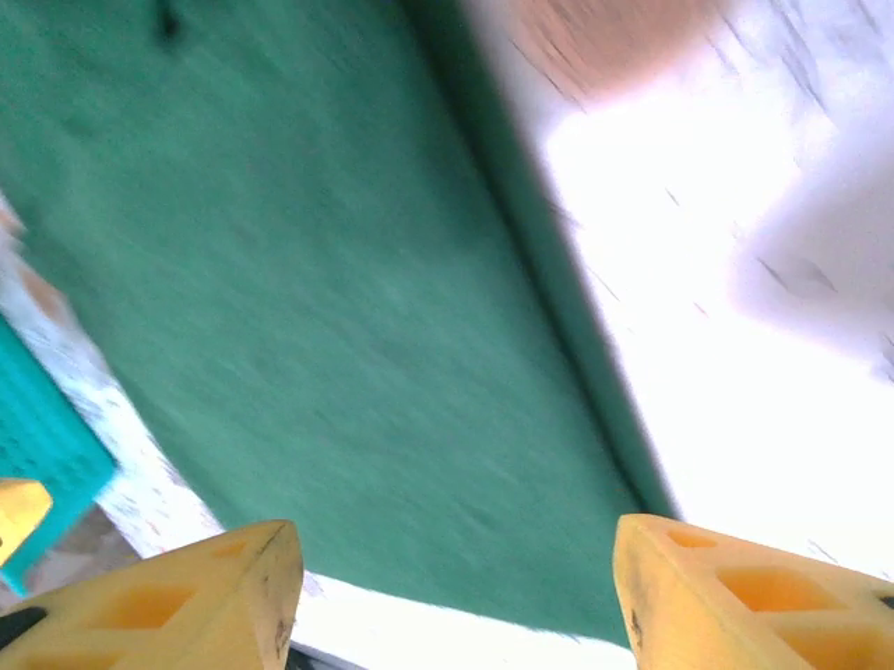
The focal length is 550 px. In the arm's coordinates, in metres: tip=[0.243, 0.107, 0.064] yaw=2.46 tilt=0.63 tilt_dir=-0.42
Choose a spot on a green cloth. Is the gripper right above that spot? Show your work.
Green cloth: at (246, 184)
Going straight down, the gripper lands at: (590, 371)
Offset right in the picture ≈ -0.105 m
Offset up in the picture ≈ 0.031 m
Picture right, in the arm's axes = (cos(yaw), sin(yaw)) = (cos(2.46), sin(2.46)) = (-0.777, 0.630)
Picture up, in the arm's axes = (-sin(yaw), cos(yaw)) = (-0.630, -0.777)
Move = offset right × picture right + offset up × picture up = -0.105 × (-0.777, 0.630) + 0.031 × (-0.630, -0.777) = (0.062, -0.090) m
Goal = tip + move = (0.243, 0.107) + (0.062, -0.090) = (0.305, 0.017) m
Distance to move = √(0.062² + (-0.090)²) = 0.109 m
Lined up (within 0.02 m)? 0.109 ≥ 0.02, so no
